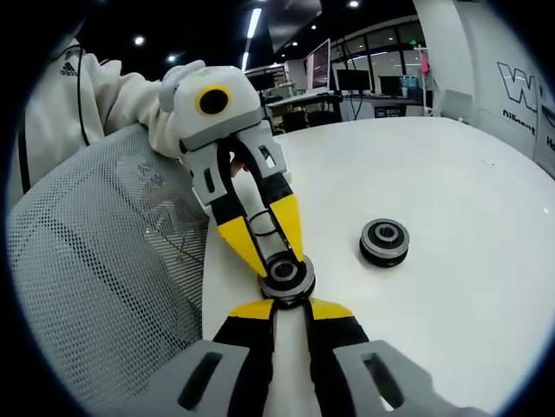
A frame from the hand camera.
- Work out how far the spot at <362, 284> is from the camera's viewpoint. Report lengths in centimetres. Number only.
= 12.2
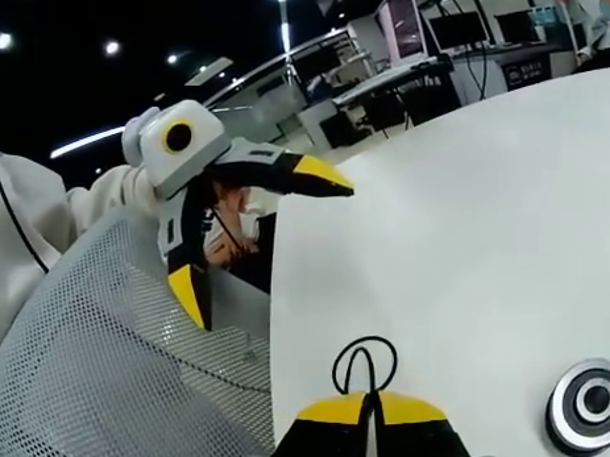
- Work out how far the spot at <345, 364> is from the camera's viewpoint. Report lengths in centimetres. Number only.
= 16.1
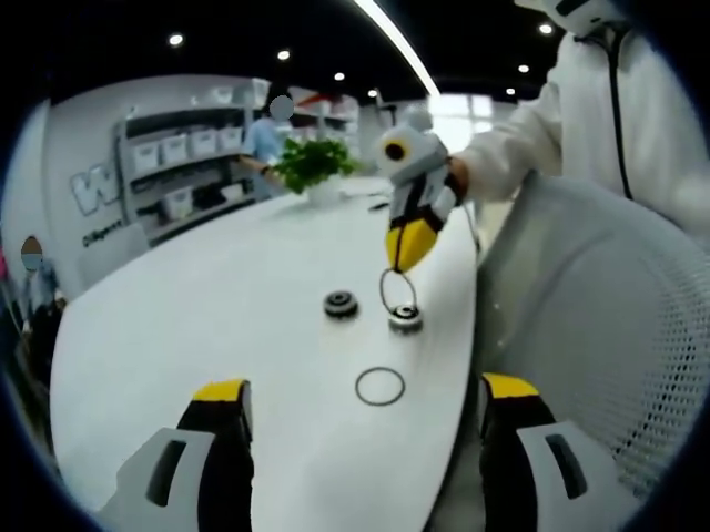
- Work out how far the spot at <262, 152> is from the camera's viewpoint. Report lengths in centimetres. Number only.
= 140.0
